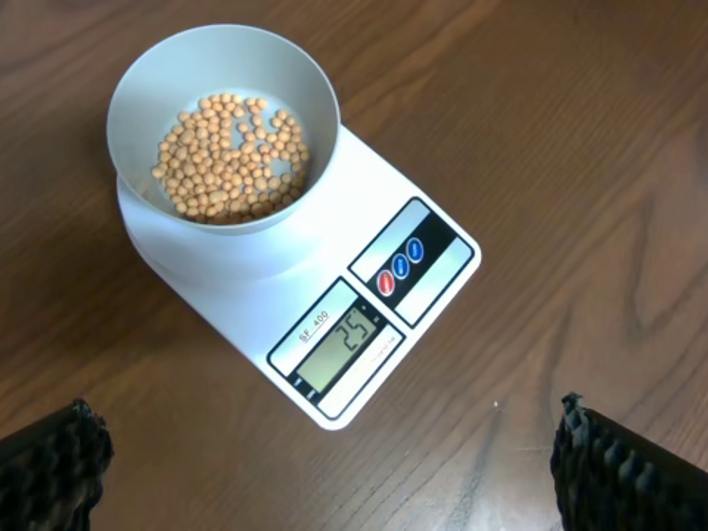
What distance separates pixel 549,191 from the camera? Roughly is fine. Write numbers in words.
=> Fourteen inches
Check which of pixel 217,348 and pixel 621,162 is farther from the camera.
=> Pixel 621,162
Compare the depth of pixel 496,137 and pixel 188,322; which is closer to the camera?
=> Pixel 188,322
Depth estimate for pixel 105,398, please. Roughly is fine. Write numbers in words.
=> Eleven inches
